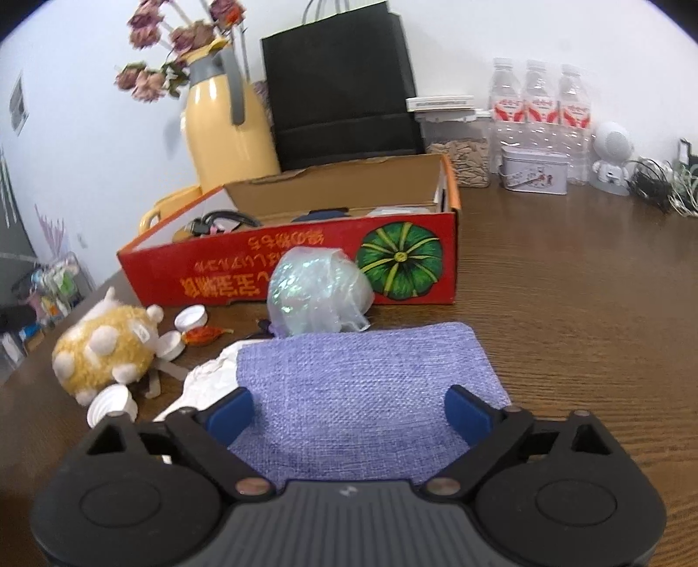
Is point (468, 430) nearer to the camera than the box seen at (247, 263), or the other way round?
point (468, 430)
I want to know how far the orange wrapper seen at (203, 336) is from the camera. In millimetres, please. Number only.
233
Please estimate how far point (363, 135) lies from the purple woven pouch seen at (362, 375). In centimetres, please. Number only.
46.0
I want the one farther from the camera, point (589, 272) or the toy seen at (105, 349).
point (589, 272)
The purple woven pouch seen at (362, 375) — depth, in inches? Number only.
6.2
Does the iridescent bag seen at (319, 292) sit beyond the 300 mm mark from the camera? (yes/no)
no
